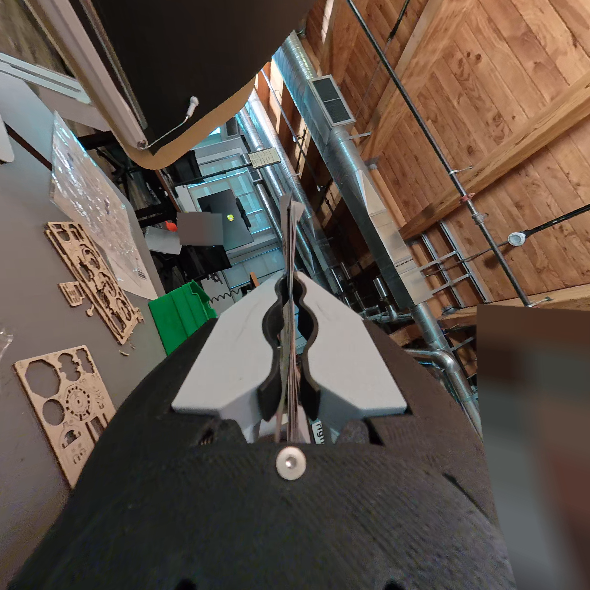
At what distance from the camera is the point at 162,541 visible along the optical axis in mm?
41

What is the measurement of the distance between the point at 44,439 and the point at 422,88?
3.638m

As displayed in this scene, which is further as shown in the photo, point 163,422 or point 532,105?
point 532,105

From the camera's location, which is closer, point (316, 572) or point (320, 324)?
point (316, 572)

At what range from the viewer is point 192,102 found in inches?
12.31

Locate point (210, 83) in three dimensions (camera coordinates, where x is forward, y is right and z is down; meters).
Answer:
(0.323, -0.111, -0.276)

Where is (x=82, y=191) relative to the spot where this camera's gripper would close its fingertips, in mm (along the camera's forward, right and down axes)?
(283, -374, -168)

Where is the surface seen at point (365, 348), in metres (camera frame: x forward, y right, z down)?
(0.082, 0.023, 0.018)

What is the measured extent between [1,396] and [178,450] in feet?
0.706

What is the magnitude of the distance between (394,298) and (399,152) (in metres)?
1.870

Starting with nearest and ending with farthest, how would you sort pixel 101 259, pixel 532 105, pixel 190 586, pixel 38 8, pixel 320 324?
pixel 190 586
pixel 320 324
pixel 38 8
pixel 101 259
pixel 532 105

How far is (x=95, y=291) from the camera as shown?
331 millimetres

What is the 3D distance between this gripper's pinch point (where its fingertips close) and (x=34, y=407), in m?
0.226

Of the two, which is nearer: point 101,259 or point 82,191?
point 101,259

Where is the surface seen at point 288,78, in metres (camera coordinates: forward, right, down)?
(3.277, -0.083, -2.862)

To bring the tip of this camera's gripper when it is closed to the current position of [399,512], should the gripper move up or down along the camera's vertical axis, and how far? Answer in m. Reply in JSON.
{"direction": "down", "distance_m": 0.053}

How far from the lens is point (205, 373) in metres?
0.073

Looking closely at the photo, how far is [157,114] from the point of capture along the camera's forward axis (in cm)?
29.3

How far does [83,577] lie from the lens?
37mm

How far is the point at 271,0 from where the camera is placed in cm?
32.1

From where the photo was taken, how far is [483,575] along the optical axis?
1.48 inches

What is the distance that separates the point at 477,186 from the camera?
2.225 meters

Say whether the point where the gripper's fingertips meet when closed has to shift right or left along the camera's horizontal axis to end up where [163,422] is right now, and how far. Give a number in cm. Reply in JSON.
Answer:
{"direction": "left", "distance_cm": 3.3}

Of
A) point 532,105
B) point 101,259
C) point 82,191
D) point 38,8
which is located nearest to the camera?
point 38,8

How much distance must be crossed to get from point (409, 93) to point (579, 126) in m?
1.496

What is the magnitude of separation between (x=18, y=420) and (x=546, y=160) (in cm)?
300.3

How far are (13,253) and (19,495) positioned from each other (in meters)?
0.203
